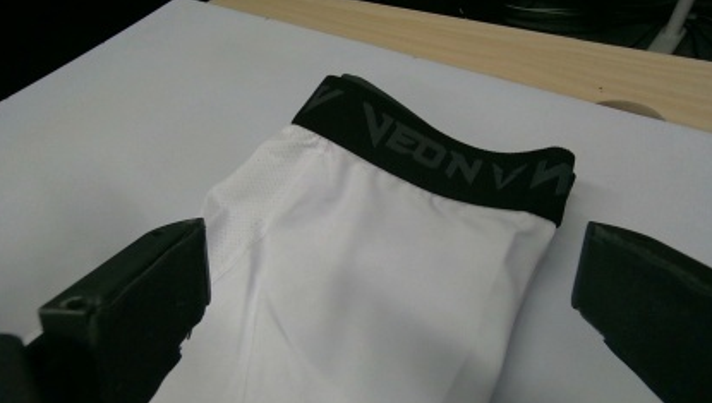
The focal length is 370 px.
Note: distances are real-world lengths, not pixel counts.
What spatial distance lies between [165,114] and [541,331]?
0.329 meters

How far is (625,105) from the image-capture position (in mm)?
250

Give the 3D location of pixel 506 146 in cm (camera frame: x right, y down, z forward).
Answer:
(8.9, -3.2, 22.0)

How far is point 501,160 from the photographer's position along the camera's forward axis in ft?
0.610

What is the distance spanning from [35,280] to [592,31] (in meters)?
1.675

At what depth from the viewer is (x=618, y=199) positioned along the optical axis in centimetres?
18.3

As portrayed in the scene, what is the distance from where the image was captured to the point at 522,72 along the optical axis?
0.294m

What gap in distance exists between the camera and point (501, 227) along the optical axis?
0.541 ft

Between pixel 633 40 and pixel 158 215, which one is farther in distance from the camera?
pixel 633 40

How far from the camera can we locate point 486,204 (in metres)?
0.173

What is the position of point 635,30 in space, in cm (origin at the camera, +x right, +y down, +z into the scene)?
(97.5, -59.9, 130.0)

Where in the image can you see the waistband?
(445, 158)

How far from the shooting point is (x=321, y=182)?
0.198m

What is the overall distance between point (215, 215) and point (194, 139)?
0.094 m

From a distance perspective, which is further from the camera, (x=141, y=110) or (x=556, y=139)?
(x=141, y=110)

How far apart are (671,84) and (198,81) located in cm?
37.9

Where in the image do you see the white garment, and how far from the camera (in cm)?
(368, 297), 18.0 cm

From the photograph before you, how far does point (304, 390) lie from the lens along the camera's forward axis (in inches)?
6.29

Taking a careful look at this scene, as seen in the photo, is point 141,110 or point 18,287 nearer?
point 18,287
